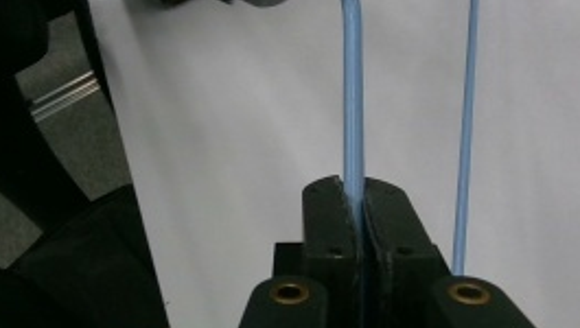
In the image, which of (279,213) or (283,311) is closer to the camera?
(283,311)

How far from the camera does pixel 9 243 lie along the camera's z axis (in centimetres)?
119.4

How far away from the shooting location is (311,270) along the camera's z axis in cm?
7.5

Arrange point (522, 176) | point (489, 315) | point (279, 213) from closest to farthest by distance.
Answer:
point (489, 315)
point (522, 176)
point (279, 213)

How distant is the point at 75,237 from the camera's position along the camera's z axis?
0.386 meters

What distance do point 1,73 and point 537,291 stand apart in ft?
1.383

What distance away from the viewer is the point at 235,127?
0.286 meters

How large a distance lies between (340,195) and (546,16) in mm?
238

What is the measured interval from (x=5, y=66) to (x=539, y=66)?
1.297ft

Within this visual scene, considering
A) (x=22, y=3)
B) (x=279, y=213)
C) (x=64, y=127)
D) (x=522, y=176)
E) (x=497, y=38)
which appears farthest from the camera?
(x=64, y=127)

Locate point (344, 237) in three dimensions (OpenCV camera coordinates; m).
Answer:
(0.009, 0.013, 0.080)

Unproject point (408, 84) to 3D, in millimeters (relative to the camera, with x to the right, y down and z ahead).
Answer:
(67, -45, 269)

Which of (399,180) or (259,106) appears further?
(259,106)

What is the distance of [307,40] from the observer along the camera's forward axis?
0.311 meters

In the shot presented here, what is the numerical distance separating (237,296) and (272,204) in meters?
0.051

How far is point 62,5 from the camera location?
1.454 feet

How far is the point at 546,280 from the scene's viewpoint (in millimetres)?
193

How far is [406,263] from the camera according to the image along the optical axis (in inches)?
2.90

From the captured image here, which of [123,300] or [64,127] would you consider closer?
[123,300]

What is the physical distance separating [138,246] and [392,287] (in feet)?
1.065

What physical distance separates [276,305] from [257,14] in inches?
11.84

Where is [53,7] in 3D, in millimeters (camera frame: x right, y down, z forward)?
(-212, -141, 442)

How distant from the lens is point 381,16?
0.304m
